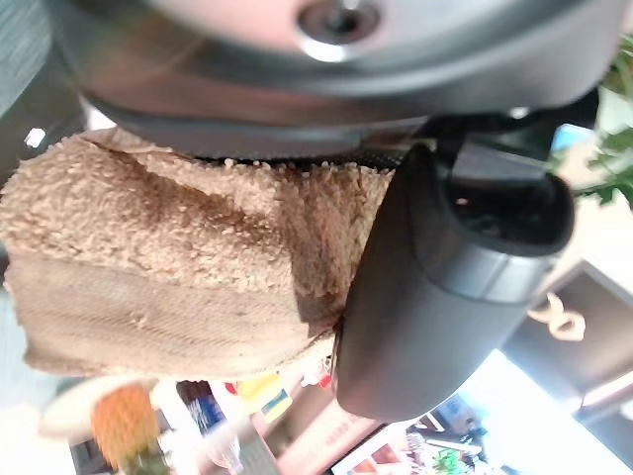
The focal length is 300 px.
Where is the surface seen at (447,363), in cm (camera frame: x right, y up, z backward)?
(3.0, -2.9, -7.7)

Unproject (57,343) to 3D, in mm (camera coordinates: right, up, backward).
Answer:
(-79, -27, -87)

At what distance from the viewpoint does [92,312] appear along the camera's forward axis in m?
0.09

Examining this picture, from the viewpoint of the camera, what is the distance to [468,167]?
2.39 inches

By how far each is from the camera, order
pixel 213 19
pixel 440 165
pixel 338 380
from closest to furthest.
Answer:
pixel 213 19 < pixel 440 165 < pixel 338 380

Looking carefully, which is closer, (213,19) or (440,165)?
(213,19)

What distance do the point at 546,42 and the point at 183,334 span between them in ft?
0.33

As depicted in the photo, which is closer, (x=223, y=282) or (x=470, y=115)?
(x=470, y=115)

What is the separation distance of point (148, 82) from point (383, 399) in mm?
96

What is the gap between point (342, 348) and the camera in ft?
0.30

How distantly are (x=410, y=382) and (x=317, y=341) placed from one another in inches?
1.13

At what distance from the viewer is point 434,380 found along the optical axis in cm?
8.2

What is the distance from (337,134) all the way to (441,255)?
33 millimetres

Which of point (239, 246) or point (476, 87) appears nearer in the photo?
point (476, 87)

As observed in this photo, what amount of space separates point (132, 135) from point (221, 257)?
0.04 meters

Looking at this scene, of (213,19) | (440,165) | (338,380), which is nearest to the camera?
(213,19)

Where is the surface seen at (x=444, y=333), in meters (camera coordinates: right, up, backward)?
(0.027, -0.019, -0.071)

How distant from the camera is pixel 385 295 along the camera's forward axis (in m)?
0.07

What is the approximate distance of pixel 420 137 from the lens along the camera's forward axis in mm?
65

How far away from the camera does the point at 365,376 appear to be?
0.288 ft

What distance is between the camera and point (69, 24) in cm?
4.0

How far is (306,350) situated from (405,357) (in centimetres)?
3.0

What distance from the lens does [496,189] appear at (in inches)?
2.37
